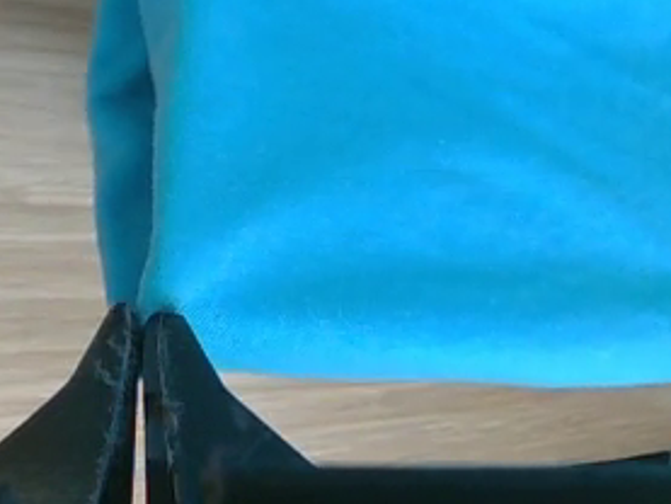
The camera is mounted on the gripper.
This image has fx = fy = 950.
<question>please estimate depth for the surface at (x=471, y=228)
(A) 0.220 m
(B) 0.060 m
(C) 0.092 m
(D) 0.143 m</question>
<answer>A</answer>
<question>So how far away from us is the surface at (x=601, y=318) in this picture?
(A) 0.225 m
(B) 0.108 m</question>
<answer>A</answer>
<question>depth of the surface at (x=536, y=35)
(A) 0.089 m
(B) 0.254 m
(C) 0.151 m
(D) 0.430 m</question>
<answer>B</answer>
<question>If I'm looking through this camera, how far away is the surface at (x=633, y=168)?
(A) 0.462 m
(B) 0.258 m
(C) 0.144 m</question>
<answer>B</answer>
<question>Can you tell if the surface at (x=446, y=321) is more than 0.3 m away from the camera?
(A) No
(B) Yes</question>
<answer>A</answer>
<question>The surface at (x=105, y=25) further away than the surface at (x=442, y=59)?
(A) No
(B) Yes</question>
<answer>A</answer>
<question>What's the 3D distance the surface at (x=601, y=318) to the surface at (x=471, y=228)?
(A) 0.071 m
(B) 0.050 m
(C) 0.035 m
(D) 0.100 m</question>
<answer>C</answer>
